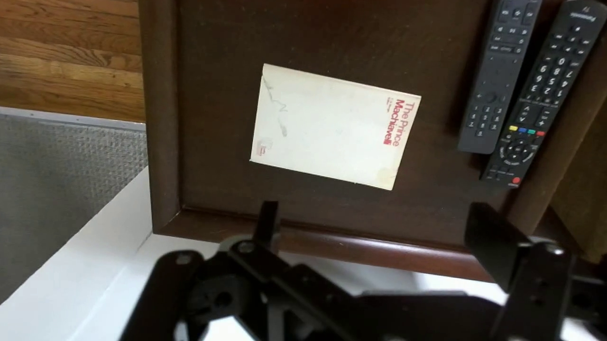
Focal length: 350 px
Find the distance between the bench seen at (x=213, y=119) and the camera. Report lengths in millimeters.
about 436 mm

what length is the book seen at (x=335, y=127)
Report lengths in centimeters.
about 19.0 cm

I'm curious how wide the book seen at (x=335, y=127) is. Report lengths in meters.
about 0.128 m

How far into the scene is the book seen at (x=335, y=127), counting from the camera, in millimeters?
about 432 mm

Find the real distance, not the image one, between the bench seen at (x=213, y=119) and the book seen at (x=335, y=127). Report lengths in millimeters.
about 153 mm

